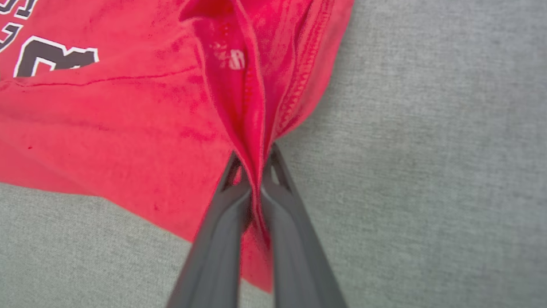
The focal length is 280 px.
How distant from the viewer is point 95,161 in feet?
0.518

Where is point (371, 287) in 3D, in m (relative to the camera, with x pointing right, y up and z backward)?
(0.045, -0.061, -0.137)

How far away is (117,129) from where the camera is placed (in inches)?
6.18

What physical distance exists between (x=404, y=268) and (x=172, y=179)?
0.122m

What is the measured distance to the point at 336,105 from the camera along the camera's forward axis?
5.51 inches

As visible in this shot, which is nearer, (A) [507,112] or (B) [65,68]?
(A) [507,112]

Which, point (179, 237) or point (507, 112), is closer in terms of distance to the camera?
point (507, 112)

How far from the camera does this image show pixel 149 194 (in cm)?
15.6

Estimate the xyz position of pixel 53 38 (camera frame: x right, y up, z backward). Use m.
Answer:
(-0.151, 0.079, -0.173)

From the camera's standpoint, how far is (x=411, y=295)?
0.134 meters

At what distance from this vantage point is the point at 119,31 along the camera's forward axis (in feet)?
0.535

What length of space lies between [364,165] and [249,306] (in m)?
0.092

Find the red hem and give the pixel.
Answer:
[258,98]

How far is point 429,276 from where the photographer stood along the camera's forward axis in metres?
0.133

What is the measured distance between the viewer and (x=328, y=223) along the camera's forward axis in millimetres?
139

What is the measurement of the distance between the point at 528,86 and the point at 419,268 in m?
0.095

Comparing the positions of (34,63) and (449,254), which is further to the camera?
(34,63)

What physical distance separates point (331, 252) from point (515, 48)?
12.8 cm
